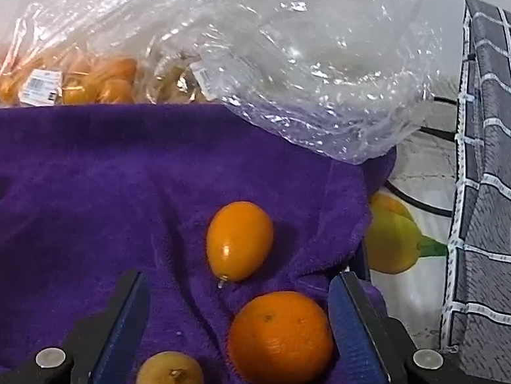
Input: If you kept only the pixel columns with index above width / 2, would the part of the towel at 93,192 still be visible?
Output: no
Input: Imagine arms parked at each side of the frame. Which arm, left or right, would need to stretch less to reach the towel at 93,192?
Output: left
